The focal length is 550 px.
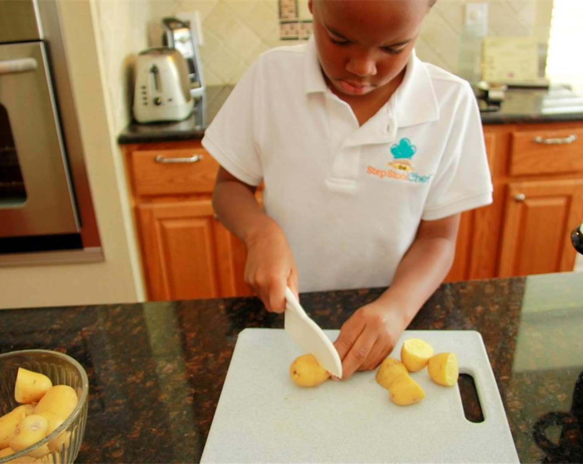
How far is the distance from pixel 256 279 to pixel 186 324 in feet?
0.43

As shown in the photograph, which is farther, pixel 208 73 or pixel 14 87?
pixel 208 73

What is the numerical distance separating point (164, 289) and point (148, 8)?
1038mm

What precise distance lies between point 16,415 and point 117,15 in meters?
1.45

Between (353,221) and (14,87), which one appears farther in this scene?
(14,87)

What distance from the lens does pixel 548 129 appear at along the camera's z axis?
5.56 feet

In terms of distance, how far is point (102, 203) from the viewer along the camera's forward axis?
1706 mm

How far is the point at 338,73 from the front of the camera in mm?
785

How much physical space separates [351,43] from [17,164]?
1.33 metres

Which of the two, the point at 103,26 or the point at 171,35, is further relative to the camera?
the point at 171,35

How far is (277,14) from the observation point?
2.07 meters

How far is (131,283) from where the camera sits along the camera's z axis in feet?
6.01

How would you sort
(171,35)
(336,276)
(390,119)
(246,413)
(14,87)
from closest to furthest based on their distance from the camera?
(246,413), (390,119), (336,276), (14,87), (171,35)

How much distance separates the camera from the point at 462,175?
960 millimetres

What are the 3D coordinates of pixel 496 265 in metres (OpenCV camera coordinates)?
(0.72, 0.12, 1.93)

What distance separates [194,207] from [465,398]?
4.05 ft

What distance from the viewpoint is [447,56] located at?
2129 millimetres

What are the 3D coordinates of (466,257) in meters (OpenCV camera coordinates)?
(0.61, 0.09, 1.91)

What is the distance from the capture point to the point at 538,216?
1.83 m

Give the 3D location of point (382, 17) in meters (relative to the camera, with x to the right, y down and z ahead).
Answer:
(0.11, -0.25, 0.65)

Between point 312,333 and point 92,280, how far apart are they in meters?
1.35

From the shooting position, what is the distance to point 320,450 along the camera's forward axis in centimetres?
59

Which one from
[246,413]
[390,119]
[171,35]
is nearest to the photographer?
[246,413]
